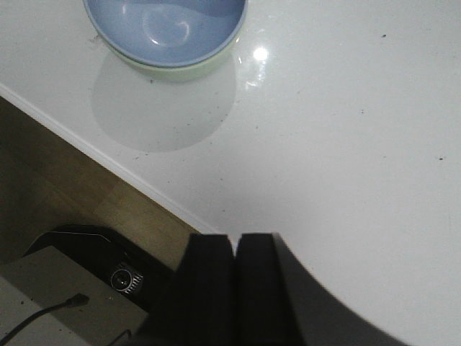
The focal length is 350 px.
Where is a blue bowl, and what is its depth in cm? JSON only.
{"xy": [155, 32], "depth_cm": 36.7}
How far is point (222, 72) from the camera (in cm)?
35.7
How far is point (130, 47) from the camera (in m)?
0.334
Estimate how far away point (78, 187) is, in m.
1.122
